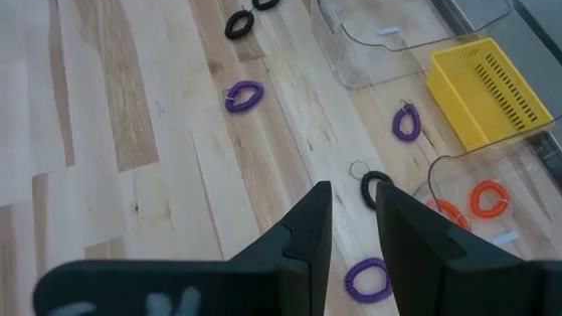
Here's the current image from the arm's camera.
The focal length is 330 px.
**Question:** Measuring the orange-red spring keychain at x=490, y=213's sideways offset from the gripper along the camera's right-to-left axis, is it positive or negative?
**Answer:** negative

**Question:** Counting pixel rows from the top of the image, which of the purple keychain at x=407, y=111 or the orange-red spring keychain at x=490, y=213 has the higher row index?
**Answer:** the orange-red spring keychain

**Question:** If the image is covered over from the top downward, is the orange-red spring keychain at x=490, y=213 hidden before the purple keychain at x=407, y=111?
**Answer:** no

**Question:** A stop to keep the purple keychain at x=407, y=111 from being dragged toward the gripper should go on which side of the purple keychain at x=407, y=111, left or right, in the camera's view?
**Answer:** left

